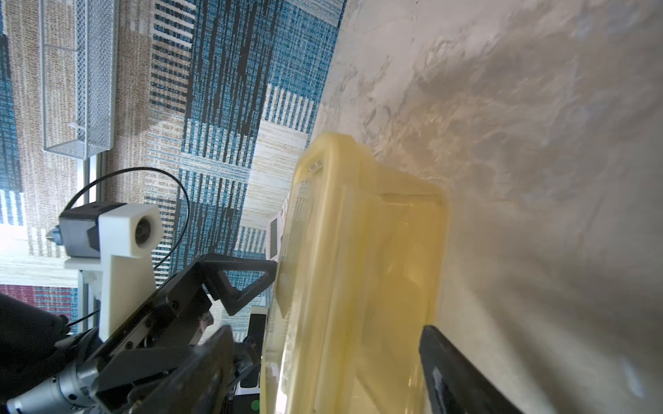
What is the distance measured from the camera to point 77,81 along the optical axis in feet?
1.264

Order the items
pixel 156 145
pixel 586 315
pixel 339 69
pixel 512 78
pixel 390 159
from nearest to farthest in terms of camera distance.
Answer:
pixel 586 315 < pixel 512 78 < pixel 390 159 < pixel 339 69 < pixel 156 145

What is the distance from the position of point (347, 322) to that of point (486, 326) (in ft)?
0.227

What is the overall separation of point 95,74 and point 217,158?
0.724 feet

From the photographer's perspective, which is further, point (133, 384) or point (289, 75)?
point (289, 75)

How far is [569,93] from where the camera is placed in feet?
0.303

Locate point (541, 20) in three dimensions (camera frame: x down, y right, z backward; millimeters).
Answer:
(-79, 98, -107)

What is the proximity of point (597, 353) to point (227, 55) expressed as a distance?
22.52 inches

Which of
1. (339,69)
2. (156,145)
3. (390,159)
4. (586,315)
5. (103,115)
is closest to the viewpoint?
(586,315)

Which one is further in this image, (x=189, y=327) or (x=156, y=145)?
(x=156, y=145)

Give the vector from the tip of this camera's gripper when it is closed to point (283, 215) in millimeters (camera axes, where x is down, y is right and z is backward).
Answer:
(-32, -91, -379)

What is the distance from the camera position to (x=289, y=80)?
50.2cm

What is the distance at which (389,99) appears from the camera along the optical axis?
22.0 centimetres

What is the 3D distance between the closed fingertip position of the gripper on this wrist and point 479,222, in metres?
0.091

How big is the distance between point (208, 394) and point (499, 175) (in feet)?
0.485

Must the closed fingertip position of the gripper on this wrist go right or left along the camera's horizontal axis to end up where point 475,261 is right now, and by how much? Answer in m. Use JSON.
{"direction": "right", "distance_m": 0.074}

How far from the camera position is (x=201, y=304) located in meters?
0.240

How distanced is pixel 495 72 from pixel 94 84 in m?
0.561

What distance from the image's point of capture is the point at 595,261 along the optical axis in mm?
78

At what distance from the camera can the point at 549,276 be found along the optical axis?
8.9 cm

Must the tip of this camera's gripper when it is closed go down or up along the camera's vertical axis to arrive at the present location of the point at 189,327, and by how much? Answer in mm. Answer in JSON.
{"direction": "down", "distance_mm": 56}

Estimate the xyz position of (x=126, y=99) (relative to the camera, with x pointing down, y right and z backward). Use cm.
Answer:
(-18.7, -38.2, -44.0)

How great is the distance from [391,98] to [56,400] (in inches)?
13.98

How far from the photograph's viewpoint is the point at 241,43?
455mm

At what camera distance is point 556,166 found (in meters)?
0.093

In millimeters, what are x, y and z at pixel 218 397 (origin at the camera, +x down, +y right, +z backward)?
(64, -39, -82)

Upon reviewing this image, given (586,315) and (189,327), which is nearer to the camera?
(586,315)
